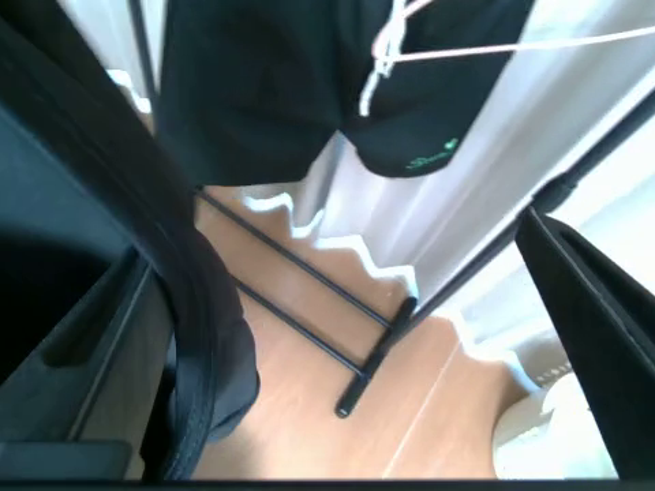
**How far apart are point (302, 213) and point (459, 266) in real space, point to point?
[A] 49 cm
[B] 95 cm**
[A] 49 cm

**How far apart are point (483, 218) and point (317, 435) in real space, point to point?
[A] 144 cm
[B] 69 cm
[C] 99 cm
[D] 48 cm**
[B] 69 cm

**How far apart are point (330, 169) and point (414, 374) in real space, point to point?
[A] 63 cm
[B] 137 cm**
[A] 63 cm

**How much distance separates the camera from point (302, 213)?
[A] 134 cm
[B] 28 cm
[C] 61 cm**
[A] 134 cm

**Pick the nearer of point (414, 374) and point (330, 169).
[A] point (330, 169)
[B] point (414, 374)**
[A] point (330, 169)

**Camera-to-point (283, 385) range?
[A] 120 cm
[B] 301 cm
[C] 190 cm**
[A] 120 cm

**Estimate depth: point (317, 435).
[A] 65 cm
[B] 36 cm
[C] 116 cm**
[C] 116 cm

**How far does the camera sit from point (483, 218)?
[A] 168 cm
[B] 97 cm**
[B] 97 cm

